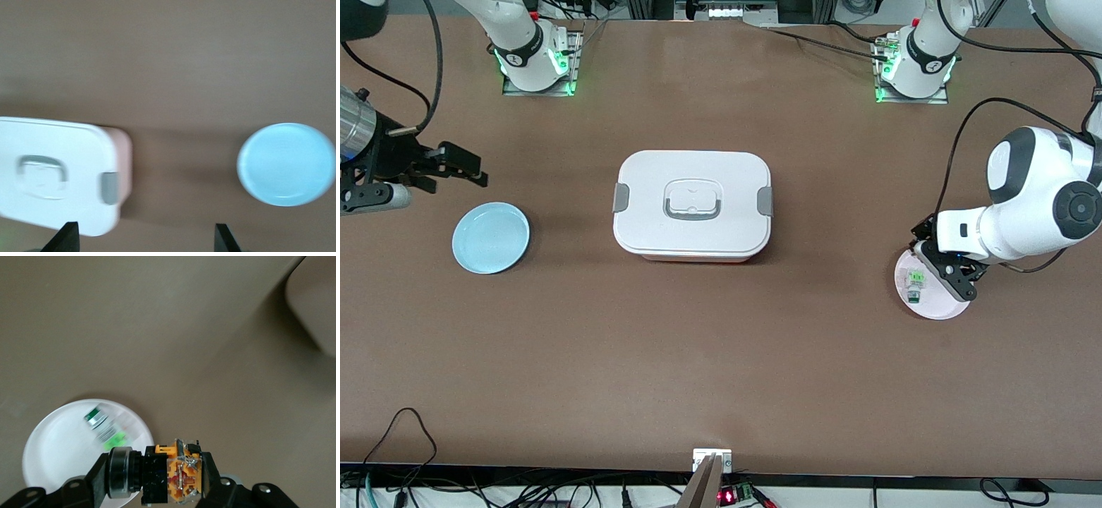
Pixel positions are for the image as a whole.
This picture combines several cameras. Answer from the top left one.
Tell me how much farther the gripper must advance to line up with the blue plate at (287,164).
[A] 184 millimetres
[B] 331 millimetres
B
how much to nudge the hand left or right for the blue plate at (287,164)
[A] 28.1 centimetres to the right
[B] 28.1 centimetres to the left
A
